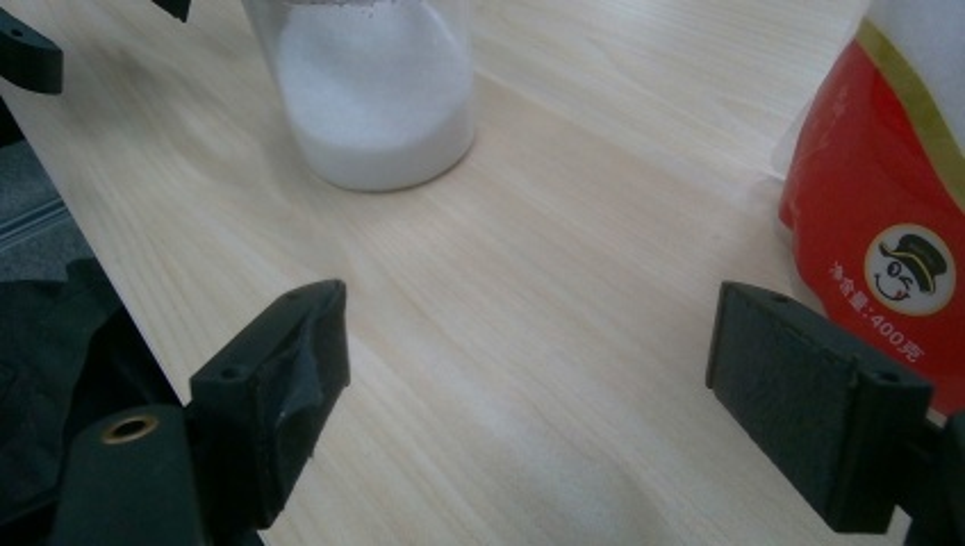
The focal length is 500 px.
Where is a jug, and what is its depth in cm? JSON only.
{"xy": [369, 92], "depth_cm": 17.1}
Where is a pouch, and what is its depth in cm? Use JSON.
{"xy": [884, 183], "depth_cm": 12.8}
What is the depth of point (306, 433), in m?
0.08
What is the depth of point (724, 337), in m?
0.10
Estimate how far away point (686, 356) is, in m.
0.15
